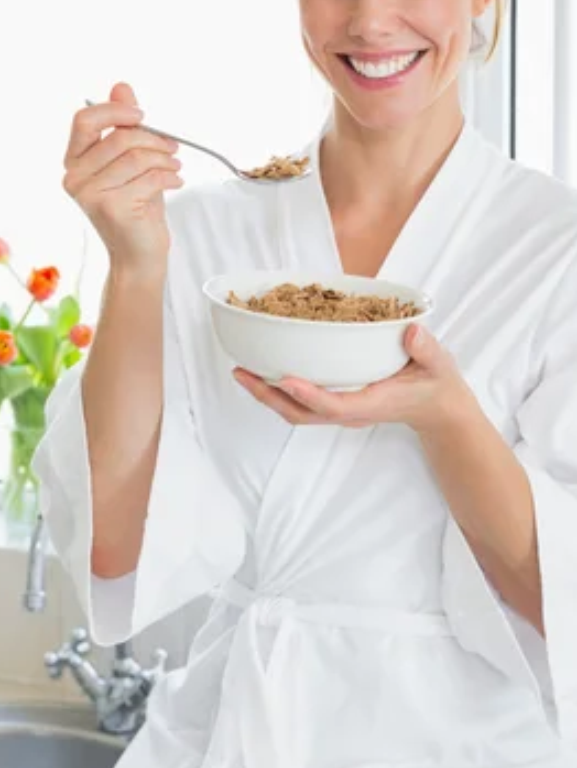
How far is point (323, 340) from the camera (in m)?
1.189
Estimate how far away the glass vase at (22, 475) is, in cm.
229.3
